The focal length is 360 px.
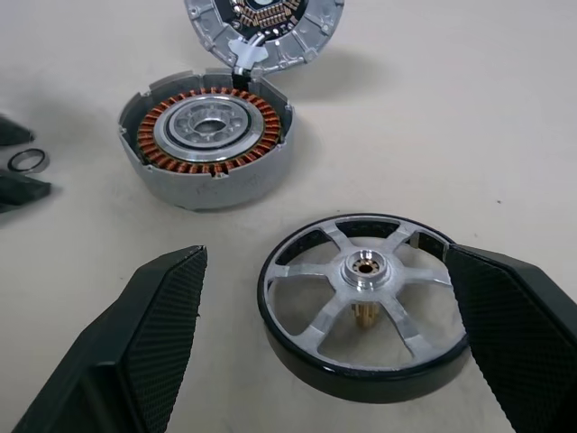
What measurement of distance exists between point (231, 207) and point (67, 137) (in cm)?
12.4

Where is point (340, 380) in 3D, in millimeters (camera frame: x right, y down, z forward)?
(18, 51, 110)

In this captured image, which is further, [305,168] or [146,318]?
[305,168]

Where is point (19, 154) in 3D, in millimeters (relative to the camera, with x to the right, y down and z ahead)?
(-161, -38, 214)

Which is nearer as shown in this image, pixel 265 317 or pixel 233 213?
pixel 265 317

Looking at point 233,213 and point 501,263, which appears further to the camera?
point 233,213

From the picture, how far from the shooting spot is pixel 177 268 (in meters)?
0.079

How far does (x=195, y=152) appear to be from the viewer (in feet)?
0.593

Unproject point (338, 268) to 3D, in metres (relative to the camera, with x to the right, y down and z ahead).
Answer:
(0.021, 0.020, 0.138)

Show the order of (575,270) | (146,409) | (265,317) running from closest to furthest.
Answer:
(146,409) → (265,317) → (575,270)

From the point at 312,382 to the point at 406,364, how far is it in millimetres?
32

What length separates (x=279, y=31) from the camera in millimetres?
208

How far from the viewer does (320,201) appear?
191 millimetres

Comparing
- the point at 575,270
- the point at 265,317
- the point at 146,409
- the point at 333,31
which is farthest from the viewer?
the point at 333,31

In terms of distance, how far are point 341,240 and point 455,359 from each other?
62 mm

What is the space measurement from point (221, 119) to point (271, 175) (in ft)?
0.150

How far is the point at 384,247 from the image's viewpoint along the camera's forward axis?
143 mm

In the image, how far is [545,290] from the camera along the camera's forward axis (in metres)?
0.068

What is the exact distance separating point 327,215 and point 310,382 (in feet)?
0.286

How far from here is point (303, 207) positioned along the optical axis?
0.188m

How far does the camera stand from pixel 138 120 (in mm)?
200

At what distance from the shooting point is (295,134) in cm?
22.7

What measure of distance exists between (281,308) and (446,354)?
6.7 cm
